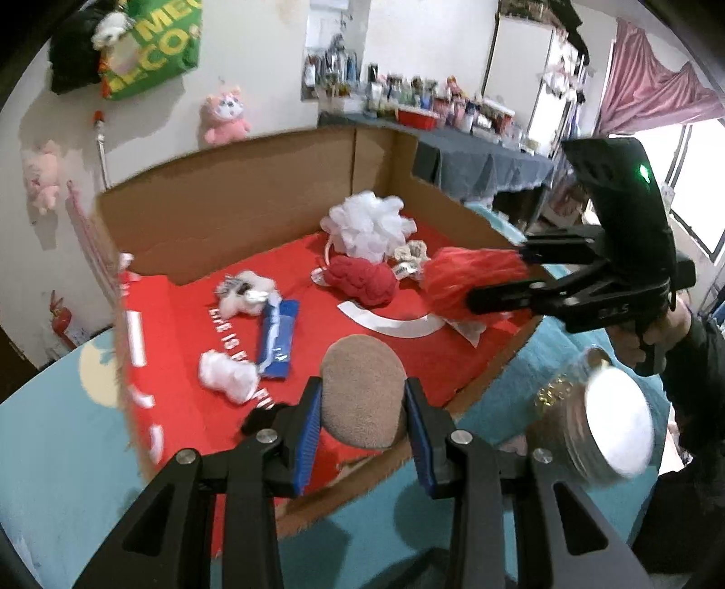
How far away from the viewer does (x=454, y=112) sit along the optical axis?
104.5 centimetres

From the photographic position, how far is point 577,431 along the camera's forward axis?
82 mm

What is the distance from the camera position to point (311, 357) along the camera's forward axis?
22.5 centimetres

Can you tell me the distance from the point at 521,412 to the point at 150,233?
1.264 ft

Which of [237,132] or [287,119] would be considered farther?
[287,119]

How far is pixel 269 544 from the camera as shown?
41 mm

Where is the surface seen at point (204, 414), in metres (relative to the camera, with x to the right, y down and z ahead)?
(-0.115, 0.073, 0.169)

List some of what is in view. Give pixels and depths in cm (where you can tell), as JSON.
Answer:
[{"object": "cluttered table", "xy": [453, 136], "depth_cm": 88.5}, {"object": "shiny round tin", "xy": [607, 435]}, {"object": "open cardboard box", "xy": [227, 218], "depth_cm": 25.1}]

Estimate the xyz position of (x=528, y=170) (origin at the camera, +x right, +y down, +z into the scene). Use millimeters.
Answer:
(805, -703, 1043)

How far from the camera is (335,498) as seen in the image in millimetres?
131

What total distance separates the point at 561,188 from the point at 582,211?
0.396m

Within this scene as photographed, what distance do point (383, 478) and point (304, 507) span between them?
5.5 centimetres

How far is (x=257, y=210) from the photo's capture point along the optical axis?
269 millimetres

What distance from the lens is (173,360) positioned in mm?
183

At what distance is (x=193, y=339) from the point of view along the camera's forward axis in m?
0.216

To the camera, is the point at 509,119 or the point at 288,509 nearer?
the point at 288,509

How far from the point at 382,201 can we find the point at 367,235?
4.6cm

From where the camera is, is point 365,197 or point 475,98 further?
point 475,98
